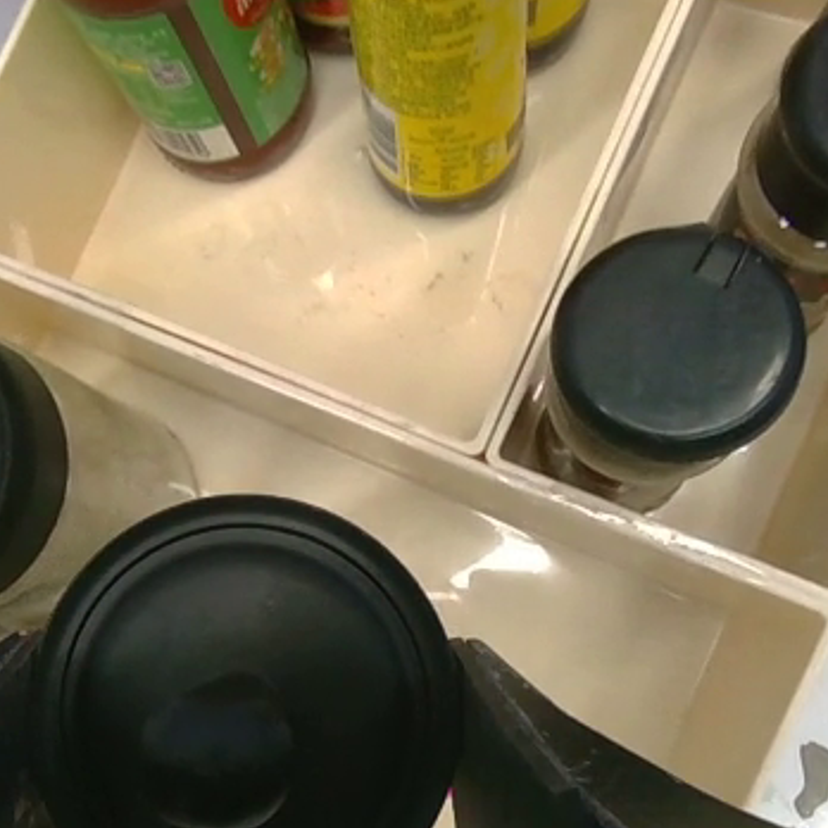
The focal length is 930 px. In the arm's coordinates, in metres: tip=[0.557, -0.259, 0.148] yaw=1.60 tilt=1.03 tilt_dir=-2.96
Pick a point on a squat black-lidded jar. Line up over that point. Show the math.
Squat black-lidded jar: pixel (239, 641)
Where the gripper would land: (249, 658)
Gap right in the picture ≈ 0.007 m
Gap up in the picture ≈ 0.002 m
Picture right, in the arm's axes = (cos(yaw), sin(yaw)) = (cos(1.60), sin(1.60)) = (-0.029, 1.000)
Picture up, in the arm's axes = (-sin(yaw), cos(yaw)) = (-1.000, -0.029)
Move = gap right * picture right + gap up * picture up = 0.007 * (-0.029, 1.000) + 0.002 * (-1.000, -0.029) = (-0.002, 0.007) m
Goal = tip + move = (0.557, -0.259) + (-0.002, 0.007) = (0.555, -0.252) m
Distance to move = sqrt((-0.002)^2 + 0.007^2) = 0.007 m
Lined up before moving (within 0.02 m)? 0.007 < 0.02, so yes
